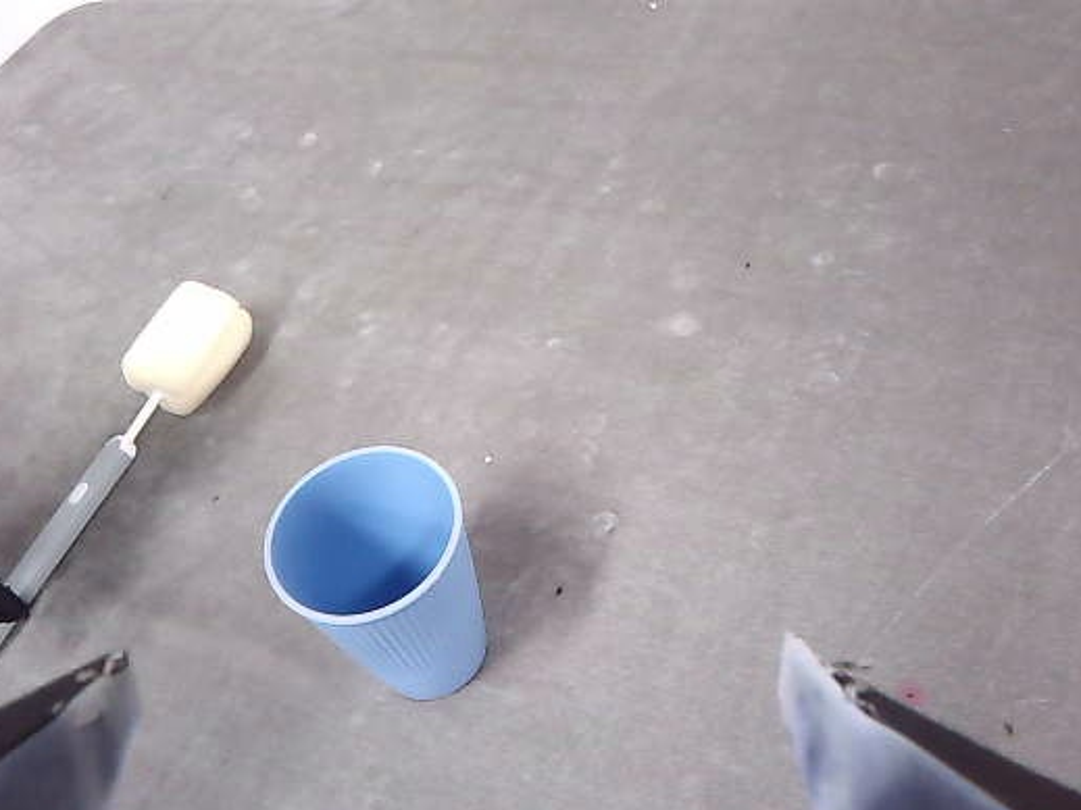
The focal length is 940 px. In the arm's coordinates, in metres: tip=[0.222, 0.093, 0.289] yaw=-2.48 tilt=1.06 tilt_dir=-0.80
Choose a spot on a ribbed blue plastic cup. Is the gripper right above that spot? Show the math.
Ribbed blue plastic cup: pixel (365, 552)
Spot straight below the gripper: below the image
Offset right in the image ≈ -0.088 m
Offset up in the image ≈ 0.186 m
Image right, in the arm's axes = (cos(yaw), sin(yaw)) = (cos(-2.48), sin(-2.48)) = (-0.789, -0.614)
Image up, in the arm's axes = (-sin(yaw), cos(yaw)) = (0.614, -0.789)
Move = offset right · image right + offset up · image up = -0.088 · (-0.789, -0.614) + 0.186 · (0.614, -0.789) = (0.184, -0.093) m
Target = tip + move = (0.222, 0.093) + (0.184, -0.093) = (0.406, 0.000) m
Length of the move = √(0.184² + (-0.093)²) = 0.206 m
Lined up (within 0.02 m)? 0.206 ≥ 0.02, so no
